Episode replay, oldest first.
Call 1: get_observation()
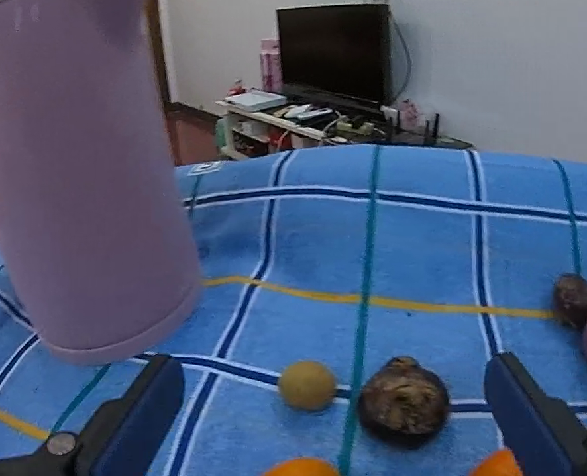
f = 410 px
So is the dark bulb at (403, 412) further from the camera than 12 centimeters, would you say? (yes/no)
Yes.
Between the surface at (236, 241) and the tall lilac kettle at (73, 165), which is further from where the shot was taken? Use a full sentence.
Between the surface at (236, 241) and the tall lilac kettle at (73, 165), the one that lies farther from the camera is the surface at (236, 241).
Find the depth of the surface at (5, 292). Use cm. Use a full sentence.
The z-distance from the camera to the surface at (5, 292) is 26.5 centimeters.
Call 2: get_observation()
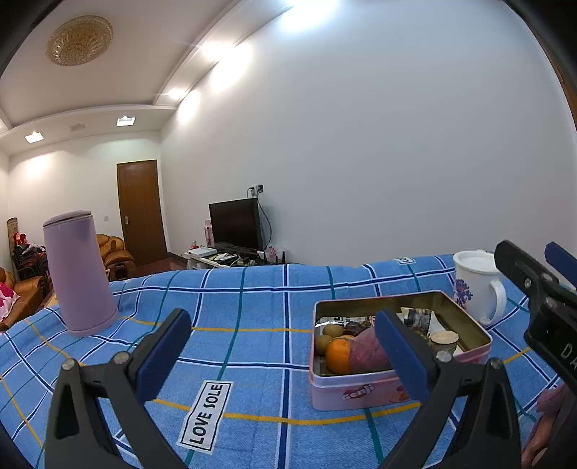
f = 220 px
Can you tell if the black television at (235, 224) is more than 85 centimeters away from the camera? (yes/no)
Yes.
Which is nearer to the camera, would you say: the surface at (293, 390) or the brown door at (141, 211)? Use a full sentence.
Measured from the camera, the closer of the surface at (293, 390) and the brown door at (141, 211) is the surface at (293, 390).
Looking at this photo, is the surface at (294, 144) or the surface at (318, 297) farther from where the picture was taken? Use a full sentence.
Of the surface at (294, 144) and the surface at (318, 297), the camera is farther from the surface at (294, 144).
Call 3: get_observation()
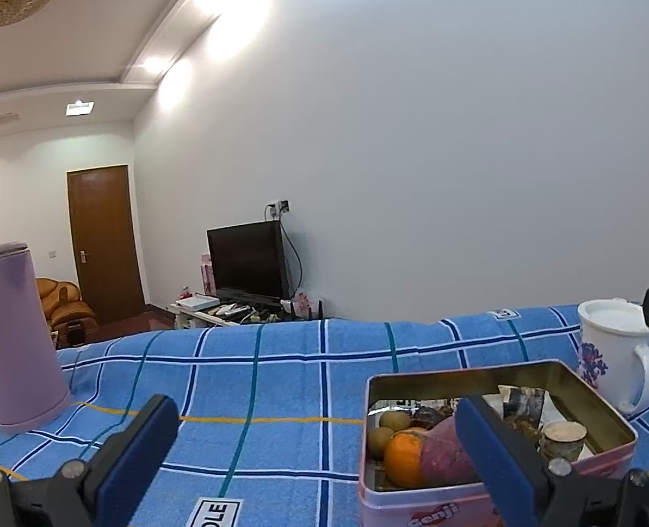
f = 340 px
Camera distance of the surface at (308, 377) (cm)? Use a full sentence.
The surface at (308, 377) sits 34.6 centimeters from the camera.
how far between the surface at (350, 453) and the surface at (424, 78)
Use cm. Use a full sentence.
A string stretched from the surface at (350, 453) to the surface at (424, 78) would measure 142.0 centimeters.
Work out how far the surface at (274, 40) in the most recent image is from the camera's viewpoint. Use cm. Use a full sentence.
The estimated depth of the surface at (274, 40) in the most recent image from the camera is 177.2 centimeters.
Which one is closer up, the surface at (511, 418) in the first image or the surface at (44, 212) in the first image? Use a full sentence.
Out of the surface at (511, 418) in the first image and the surface at (44, 212) in the first image, closest to the camera is the surface at (511, 418) in the first image.
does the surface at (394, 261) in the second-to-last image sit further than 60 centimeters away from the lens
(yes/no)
No.
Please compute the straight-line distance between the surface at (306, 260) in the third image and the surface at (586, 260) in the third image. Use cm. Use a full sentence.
The real-world distance between the surface at (306, 260) in the third image and the surface at (586, 260) in the third image is approximately 140.5 centimeters.
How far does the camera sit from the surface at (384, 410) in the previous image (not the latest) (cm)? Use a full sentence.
The z-distance from the camera to the surface at (384, 410) in the previous image (not the latest) is 14.9 centimeters.
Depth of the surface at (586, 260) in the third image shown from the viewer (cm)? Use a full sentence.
The range from the camera to the surface at (586, 260) in the third image shown is 90.5 centimeters.
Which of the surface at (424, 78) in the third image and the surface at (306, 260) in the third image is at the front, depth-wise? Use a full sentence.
Of the surface at (424, 78) in the third image and the surface at (306, 260) in the third image, the one in front from the camera's view is the surface at (424, 78) in the third image.
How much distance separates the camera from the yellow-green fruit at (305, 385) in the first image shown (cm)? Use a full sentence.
The camera depth at the yellow-green fruit at (305, 385) in the first image shown is 18.4 centimeters.
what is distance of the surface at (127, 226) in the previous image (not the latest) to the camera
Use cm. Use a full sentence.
The distance between the lens and the surface at (127, 226) in the previous image (not the latest) is 351.5 centimeters.
